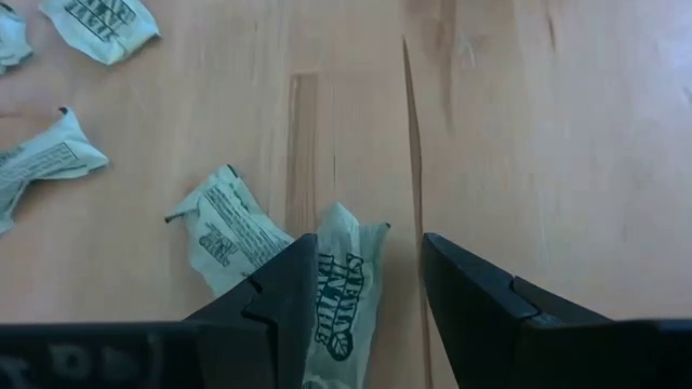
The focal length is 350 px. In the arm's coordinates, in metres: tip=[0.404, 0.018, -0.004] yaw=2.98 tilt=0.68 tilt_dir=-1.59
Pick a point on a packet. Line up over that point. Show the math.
Packet: pixel (357, 243)
Spot straight below the gripper: (377, 253)
Gap right in the image: about -0.006 m
Gap up in the image: about 0.002 m
Image right, in the arm's axes = (cos(yaw), sin(yaw)) = (cos(2.98), sin(2.98)) = (-0.987, 0.161)
Image up, in the arm's axes = (-sin(yaw), cos(yaw)) = (-0.161, -0.987)
Move = gap right * image right + gap up * image up = -0.006 * (-0.987, 0.161) + 0.002 * (-0.161, -0.987) = (0.006, -0.003) m
Goal = tip + move = (0.404, 0.018) + (0.006, -0.003) = (0.410, 0.015) m
Length of the move = sqrt(0.006^2 + (-0.003)^2) = 0.007 m
Lined up already (within 0.02 m)? 0.007 < 0.02, so yes
